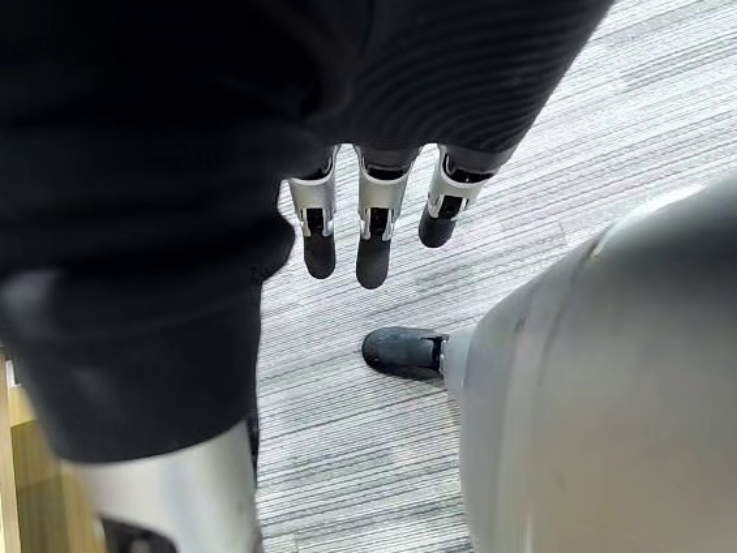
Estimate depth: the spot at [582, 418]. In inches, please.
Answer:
About 4.0 inches
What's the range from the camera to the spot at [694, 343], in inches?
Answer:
About 3.1 inches
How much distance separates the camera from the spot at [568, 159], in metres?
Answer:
About 0.583 metres
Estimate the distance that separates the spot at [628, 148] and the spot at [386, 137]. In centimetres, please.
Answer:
About 62.5 centimetres
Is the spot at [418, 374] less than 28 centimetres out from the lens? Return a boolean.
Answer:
False
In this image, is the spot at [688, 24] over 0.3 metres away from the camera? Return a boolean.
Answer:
True
